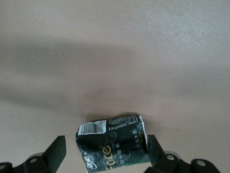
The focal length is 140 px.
Q1. What's the depth to the black wrapper at [112, 141] (cm)?
A1. 13.5 cm

Q2. What's the depth to the surface at [79, 93] (cm)?
A2. 15.5 cm

Q3. What's the depth to the surface at [83, 26] (cm)?
A3. 13.4 cm

